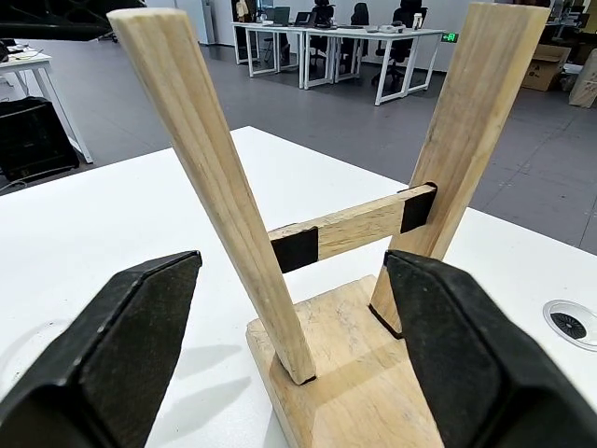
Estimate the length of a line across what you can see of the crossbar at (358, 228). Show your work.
Real span ≈ 2.4 cm
Endpoints: (351, 207), (364, 245)
Span in the image = √((364 - 351)² + (245 - 207)²) = 40 px
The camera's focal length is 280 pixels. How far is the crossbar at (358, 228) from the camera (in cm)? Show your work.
Depth = focal length · real span / span in the image = 280 · 2.4 / 40 = 16.8 cm
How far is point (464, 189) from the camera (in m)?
0.16
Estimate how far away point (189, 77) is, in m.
0.08
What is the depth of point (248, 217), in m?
0.11
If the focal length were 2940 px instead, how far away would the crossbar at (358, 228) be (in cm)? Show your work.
Depth = focal length · real span / span in the image = 2940 · 2.4 / 40 = 176.4 cm
